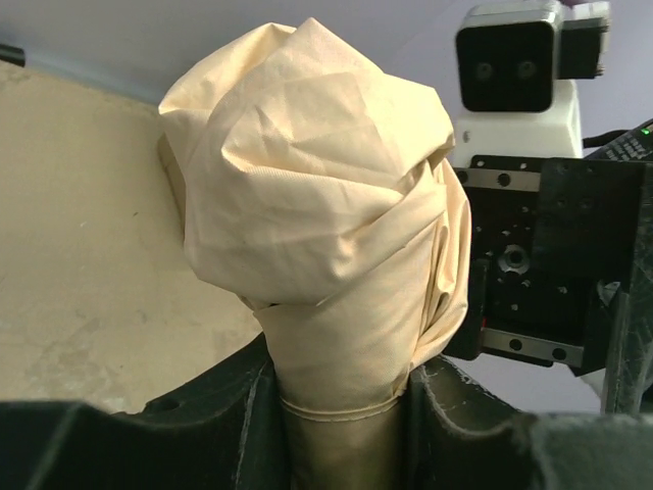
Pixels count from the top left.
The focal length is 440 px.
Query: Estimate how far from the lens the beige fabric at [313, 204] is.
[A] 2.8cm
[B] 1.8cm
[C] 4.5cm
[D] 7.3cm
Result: D
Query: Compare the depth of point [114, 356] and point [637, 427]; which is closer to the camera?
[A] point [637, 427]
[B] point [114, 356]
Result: A
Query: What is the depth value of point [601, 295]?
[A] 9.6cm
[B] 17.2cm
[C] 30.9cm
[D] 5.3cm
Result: B
